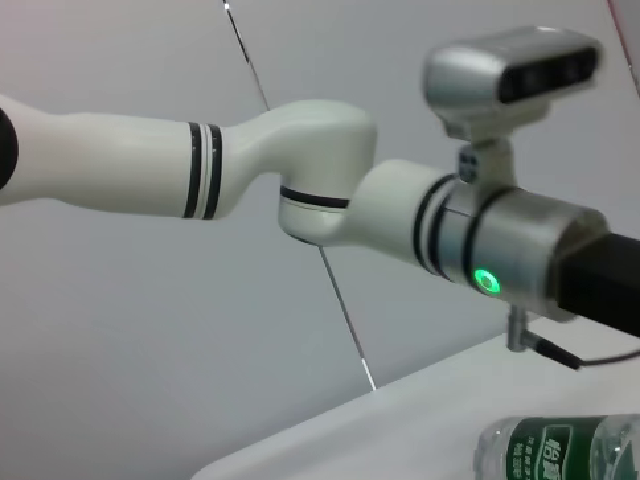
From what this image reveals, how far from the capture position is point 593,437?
0.42m

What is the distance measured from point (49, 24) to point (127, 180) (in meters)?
0.39

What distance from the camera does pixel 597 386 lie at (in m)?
0.65

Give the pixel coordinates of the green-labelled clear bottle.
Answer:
[622,474]

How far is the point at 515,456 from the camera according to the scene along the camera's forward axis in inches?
17.95

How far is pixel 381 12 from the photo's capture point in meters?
0.85

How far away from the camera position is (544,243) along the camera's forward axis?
400mm

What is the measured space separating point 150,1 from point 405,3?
0.27 m

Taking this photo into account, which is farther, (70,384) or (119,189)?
(70,384)

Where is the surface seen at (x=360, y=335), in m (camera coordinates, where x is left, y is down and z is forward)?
(-0.044, 0.104, 0.867)

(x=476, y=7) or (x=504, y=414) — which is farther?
(x=476, y=7)

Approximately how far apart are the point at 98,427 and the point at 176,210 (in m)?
0.41

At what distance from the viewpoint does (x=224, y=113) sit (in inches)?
32.68

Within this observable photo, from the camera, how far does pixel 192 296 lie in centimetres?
83.9

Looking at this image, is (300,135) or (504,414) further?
(504,414)

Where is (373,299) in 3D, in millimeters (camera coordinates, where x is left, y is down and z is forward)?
(-58, 65, 867)

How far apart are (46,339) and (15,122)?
410mm

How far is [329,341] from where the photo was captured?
86.5 centimetres
